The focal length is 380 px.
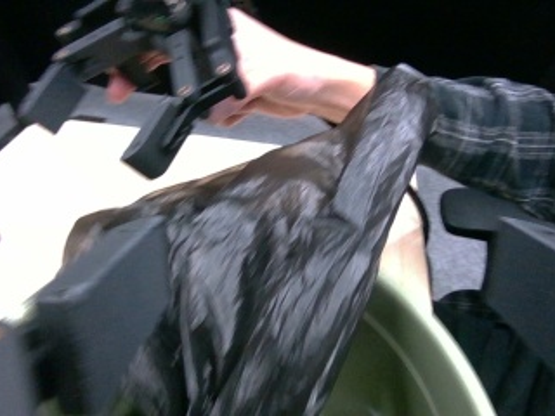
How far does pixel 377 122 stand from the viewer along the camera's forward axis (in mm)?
175

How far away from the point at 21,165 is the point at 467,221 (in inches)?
24.42

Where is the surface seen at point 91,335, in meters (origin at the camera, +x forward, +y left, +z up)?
(0.064, 0.031, -0.021)

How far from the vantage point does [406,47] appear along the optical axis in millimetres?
1093

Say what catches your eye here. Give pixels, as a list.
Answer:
- bag [274, 260]

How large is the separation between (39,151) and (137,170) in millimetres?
470

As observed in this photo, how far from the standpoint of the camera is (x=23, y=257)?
433 millimetres

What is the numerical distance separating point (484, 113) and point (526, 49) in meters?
0.914

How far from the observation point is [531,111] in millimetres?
313

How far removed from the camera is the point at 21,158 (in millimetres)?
551

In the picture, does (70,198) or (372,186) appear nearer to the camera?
(372,186)

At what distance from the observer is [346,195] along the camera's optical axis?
0.542 feet

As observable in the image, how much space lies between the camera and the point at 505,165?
0.324 meters

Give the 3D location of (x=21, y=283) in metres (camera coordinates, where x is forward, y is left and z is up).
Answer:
(0.410, 0.271, -0.080)

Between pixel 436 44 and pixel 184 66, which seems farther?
pixel 436 44

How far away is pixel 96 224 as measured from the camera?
21.6cm

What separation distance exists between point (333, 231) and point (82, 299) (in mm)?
115

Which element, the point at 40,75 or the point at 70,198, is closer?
the point at 70,198
